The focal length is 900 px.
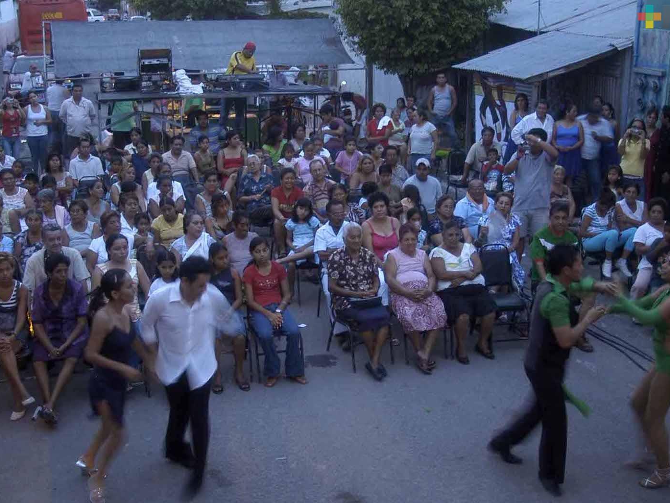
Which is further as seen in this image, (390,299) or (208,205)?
(208,205)

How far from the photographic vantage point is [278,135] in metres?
13.7

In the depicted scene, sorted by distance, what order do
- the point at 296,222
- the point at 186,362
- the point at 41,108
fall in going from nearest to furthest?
the point at 186,362 → the point at 296,222 → the point at 41,108

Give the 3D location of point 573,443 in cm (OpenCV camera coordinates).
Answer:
(171, 137, 652)

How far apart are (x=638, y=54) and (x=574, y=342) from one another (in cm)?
828

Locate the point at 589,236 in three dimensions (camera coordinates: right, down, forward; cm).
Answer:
(281, -17, 1006)

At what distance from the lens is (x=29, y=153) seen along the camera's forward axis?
63.5ft

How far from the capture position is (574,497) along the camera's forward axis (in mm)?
5745

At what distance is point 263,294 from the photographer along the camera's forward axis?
8.00 metres

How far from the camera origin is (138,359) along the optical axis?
7525 millimetres

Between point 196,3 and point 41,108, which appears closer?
point 41,108

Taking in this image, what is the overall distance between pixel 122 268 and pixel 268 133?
258 inches

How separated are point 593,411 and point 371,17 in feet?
36.6

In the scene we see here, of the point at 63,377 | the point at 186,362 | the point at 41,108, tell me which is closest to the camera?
the point at 186,362

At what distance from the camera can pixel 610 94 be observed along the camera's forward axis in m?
13.5

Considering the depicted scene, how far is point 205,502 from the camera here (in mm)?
5765

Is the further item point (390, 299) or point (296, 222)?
point (296, 222)

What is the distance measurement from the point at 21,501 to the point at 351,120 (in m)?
12.4

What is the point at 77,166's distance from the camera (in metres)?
12.2

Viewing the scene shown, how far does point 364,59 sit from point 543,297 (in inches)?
593

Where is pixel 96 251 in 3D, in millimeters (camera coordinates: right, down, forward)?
(-2290, 5, 8648)

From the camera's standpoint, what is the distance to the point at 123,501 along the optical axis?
579 cm

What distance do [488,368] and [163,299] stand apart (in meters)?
3.53
